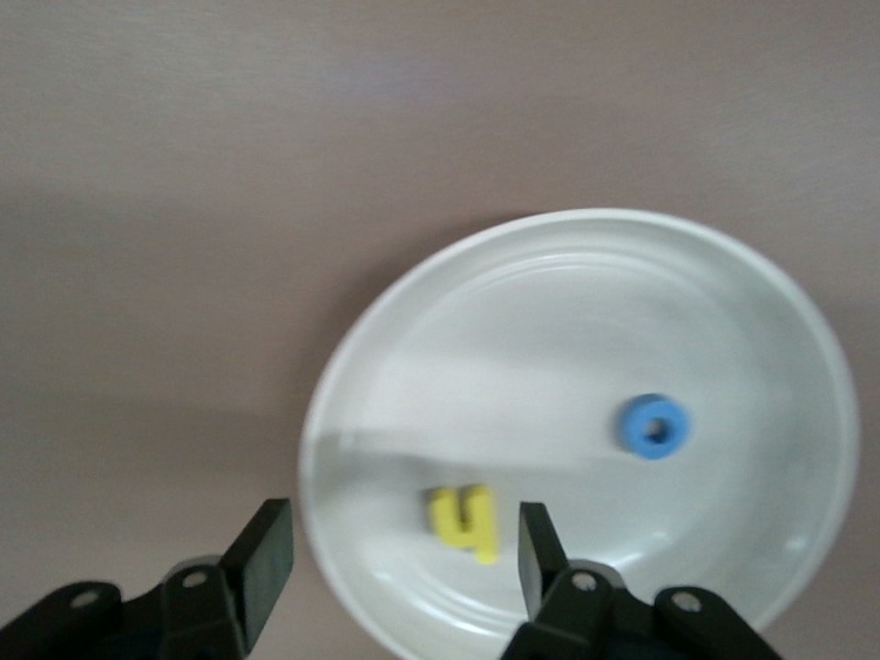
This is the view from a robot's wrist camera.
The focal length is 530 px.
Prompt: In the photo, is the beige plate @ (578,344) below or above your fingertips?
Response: above

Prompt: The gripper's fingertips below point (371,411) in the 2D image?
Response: yes

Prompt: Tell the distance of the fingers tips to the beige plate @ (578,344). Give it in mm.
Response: 91 millimetres

